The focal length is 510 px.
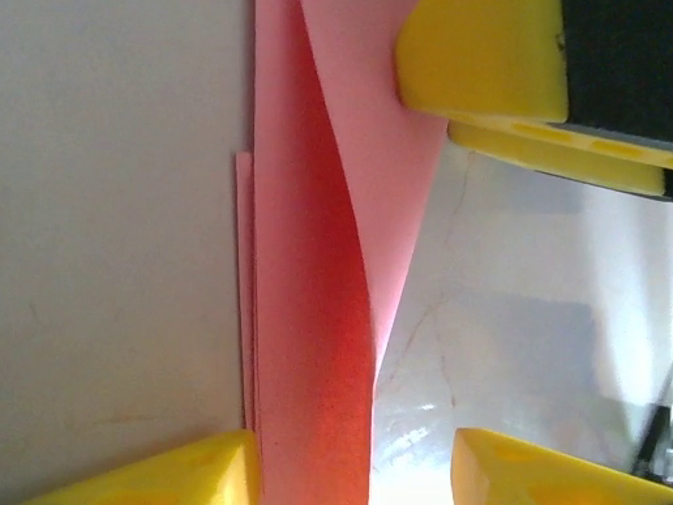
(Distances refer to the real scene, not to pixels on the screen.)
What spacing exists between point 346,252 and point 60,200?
5.9cm

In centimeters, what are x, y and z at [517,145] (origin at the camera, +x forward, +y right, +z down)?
(14.5, 5.1, -3.0)

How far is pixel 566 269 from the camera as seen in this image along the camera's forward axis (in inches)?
8.98

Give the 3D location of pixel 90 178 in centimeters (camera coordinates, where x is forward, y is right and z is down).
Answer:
(7.6, -3.6, -1.1)

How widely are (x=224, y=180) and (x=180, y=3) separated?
0.030 m

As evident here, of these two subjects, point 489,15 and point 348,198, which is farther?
point 348,198

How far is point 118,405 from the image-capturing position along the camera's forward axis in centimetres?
8.1

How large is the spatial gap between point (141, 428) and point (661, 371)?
1.507 ft

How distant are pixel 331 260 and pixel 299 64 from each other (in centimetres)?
4.0

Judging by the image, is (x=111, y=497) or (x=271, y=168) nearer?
(x=111, y=497)

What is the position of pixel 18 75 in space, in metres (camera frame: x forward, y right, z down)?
(0.069, -0.042, -0.024)

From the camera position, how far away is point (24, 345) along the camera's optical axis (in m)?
0.071

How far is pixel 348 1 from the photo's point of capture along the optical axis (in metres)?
0.109

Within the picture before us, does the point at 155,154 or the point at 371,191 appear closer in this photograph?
the point at 155,154

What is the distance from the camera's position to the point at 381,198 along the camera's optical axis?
0.120m

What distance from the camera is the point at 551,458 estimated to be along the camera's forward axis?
0.076m

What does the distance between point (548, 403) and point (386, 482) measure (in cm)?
11.9

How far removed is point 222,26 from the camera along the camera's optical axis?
9.1 cm

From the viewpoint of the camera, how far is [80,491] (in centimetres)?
6.9

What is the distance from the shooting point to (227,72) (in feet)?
0.302
